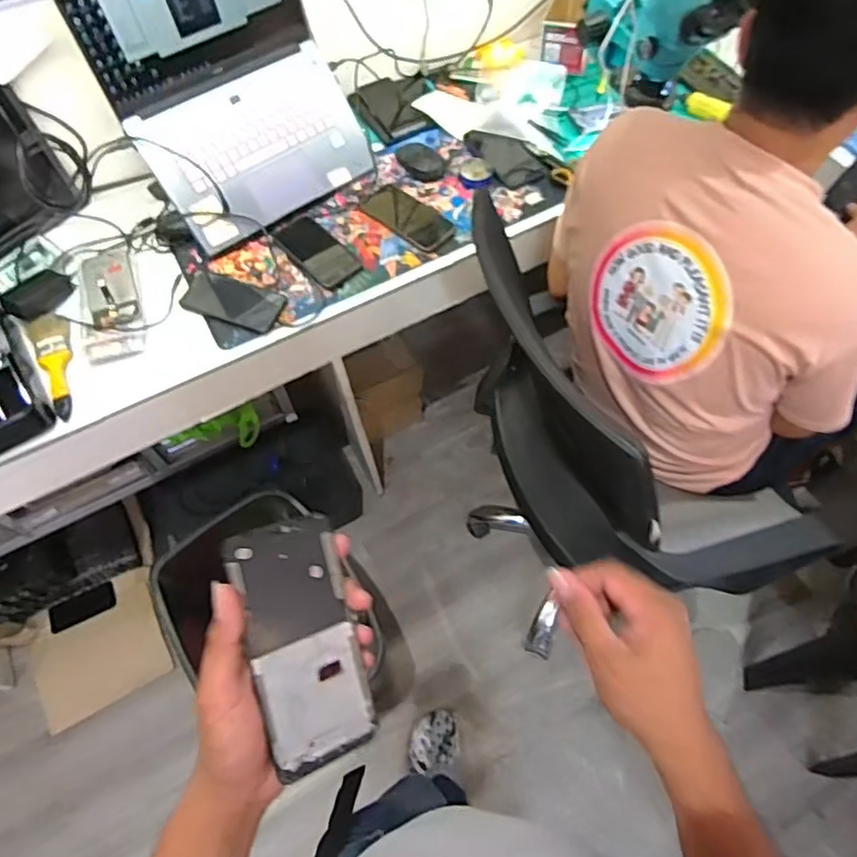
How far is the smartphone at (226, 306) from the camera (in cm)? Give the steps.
Edges: (188, 288), (279, 318)
True size parallel to the image plane ≈ 15.9 cm
Size in the image = √((279 - 188)² + (318 - 288)²) = 96 px
Focal length ≈ 600 px
Depth = focal length × true size / size in the image = 600 × 15.9 / 96 = 99.4 cm
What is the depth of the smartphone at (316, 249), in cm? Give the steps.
Edges: (280, 226), (348, 281)
True size parallel to the image plane ≈ 15.2 cm
Size in the image = √((348 - 280)² + (281 - 226)²) = 87 px
Depth = focal length × true size / size in the image = 600 × 15.2 / 87 = 104.8 cm
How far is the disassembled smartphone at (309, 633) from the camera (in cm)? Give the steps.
Edges: (273, 524), (331, 762)
True size parallel to the image plane ≈ 16.2 cm
Size in the image = √((331 - 273)² + (762 - 524)²) = 245 px
Depth = focal length × true size / size in the image = 600 × 16.2 / 245 = 39.7 cm
